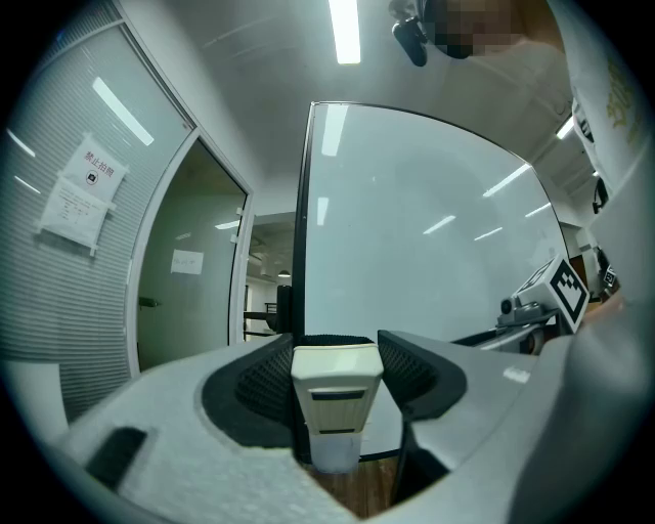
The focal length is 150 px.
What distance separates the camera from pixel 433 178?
0.283 meters

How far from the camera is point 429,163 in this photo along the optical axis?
0.295 metres

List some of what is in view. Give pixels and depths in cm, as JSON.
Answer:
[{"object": "eraser", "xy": [335, 394], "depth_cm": 6.5}]

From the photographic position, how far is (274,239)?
2.699 metres

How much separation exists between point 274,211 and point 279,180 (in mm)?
457

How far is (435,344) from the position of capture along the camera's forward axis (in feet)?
0.205

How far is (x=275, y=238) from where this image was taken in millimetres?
2697

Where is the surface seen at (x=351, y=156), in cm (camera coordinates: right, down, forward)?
(4.7, -22.7, 29.4)

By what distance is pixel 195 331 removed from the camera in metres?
0.956

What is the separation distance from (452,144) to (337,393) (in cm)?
61.2

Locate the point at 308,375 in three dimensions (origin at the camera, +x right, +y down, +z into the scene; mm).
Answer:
(-10, 56, 65)

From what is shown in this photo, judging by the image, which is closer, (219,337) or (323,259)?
(323,259)

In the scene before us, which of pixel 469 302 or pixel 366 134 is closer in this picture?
pixel 469 302

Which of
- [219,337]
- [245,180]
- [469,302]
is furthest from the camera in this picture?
[245,180]

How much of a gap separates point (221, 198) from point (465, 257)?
1748 millimetres

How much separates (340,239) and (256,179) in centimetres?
190.3

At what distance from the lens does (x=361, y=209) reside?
0.261m

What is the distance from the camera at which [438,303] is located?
22.2cm
